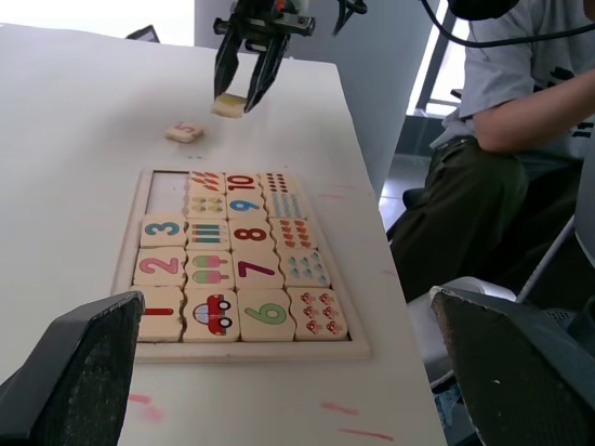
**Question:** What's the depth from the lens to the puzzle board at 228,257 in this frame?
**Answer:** Around 25.8cm

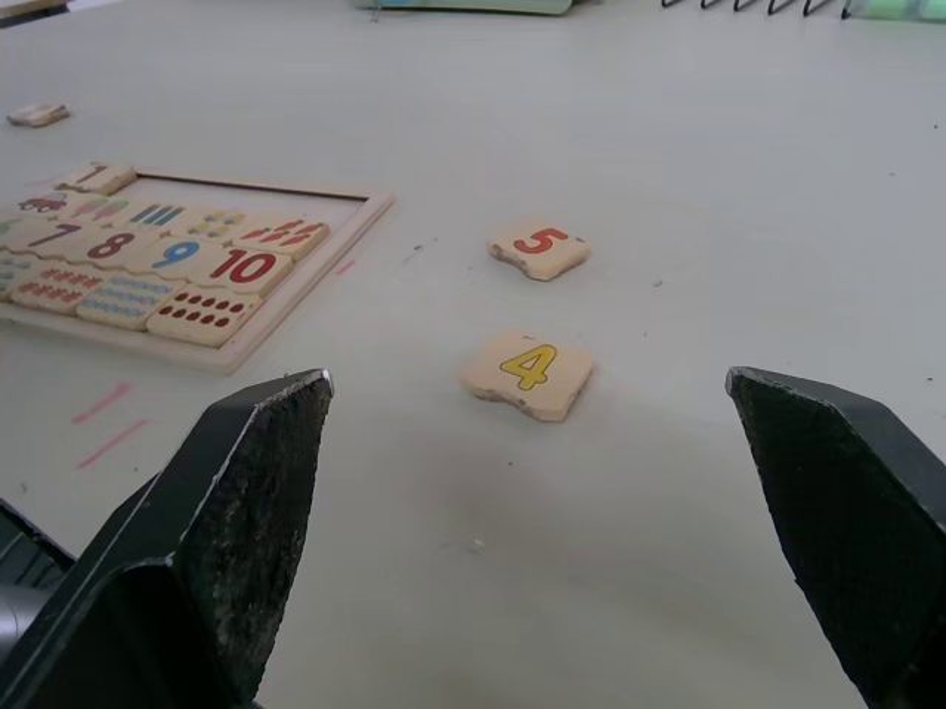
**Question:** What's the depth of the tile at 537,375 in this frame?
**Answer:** Around 17.5cm

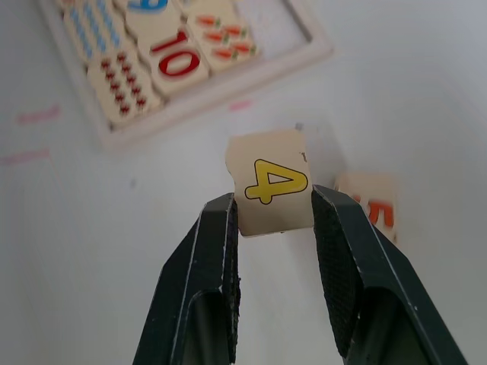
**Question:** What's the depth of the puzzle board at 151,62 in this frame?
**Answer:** Around 15.0cm

